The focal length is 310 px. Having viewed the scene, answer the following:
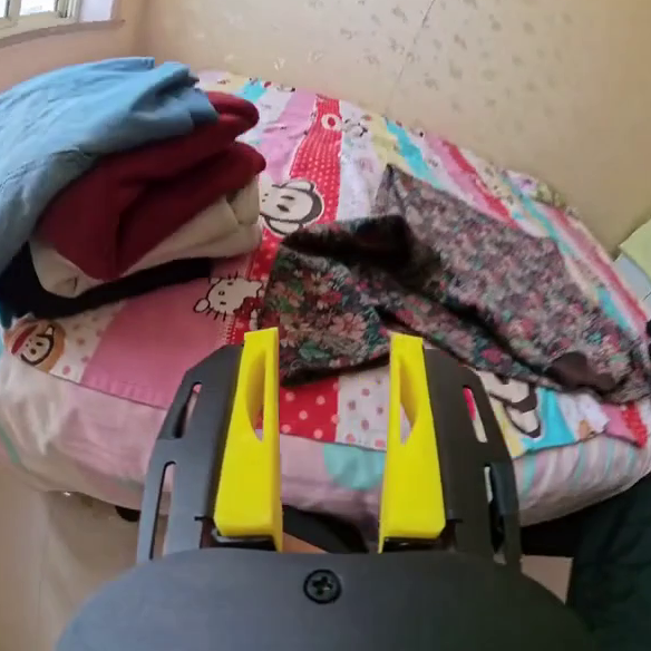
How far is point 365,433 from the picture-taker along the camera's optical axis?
317 mm

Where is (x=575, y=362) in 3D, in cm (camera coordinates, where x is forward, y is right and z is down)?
(49.0, 48.2, 6.6)

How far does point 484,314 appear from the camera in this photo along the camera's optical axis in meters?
0.46

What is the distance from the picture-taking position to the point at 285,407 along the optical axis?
316 millimetres

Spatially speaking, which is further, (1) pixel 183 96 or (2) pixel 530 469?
(2) pixel 530 469

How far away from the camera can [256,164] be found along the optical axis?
0.37 metres

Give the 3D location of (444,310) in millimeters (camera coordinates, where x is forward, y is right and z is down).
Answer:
(493, 193, -26)

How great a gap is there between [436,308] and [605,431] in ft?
1.36

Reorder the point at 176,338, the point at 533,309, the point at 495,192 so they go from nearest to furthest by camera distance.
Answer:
the point at 176,338, the point at 533,309, the point at 495,192

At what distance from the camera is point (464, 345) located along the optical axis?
0.45 m

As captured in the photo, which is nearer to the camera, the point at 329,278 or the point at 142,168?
the point at 142,168

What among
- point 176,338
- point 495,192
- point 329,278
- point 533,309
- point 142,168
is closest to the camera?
point 142,168

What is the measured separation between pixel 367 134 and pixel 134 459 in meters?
1.33

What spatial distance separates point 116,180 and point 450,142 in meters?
1.97

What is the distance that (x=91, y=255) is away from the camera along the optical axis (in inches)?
9.41

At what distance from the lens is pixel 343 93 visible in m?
1.51

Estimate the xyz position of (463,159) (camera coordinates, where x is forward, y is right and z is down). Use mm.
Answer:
(1449, 716, -883)

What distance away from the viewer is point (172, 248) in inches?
13.36

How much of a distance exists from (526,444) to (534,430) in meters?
0.03

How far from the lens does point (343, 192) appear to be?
699mm

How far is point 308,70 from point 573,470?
2.01 metres

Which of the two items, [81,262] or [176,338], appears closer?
[81,262]

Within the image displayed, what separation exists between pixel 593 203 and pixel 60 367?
2867mm
